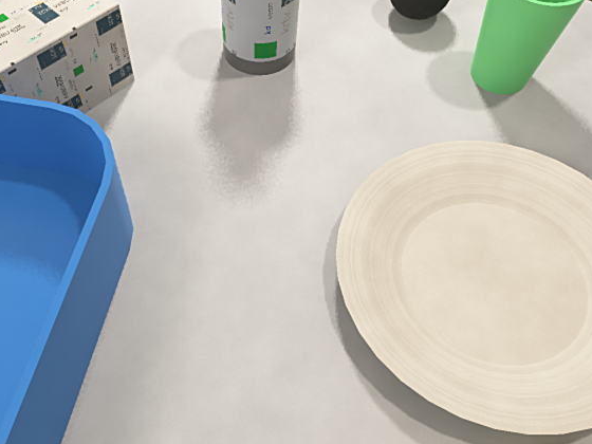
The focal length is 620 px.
- The plate at [505, 287] is less than 21 centimetres from camera, true? Answer yes or no.
- no
- how far away is the surface at [499, 59] from the camera in this shot
Use cm. Write numbers in words.
- forty-nine centimetres
- what depth is the box at [41, 45] at
Use cm. Write numbers in words.
- forty-one centimetres
- Looking at this photo, is the surface at [96, 100] or the surface at [452, 350] farther from where the picture was taken?
- the surface at [96, 100]
- Has the cup at [523, 24] got more than 80 centimetres of space between it and the camera? Answer yes or no.
- no
- Which has more distance from the camera: the surface at [403, 273] or the surface at [464, 10]?
- the surface at [464, 10]
- Distance from the box at [41, 45] to the cup at [523, 24]? Use cm. Write numbers in words.
- thirty-four centimetres
- what is distance of the surface at [133, 125] to the camera
Use cm. Write numbers in words.
- forty-eight centimetres
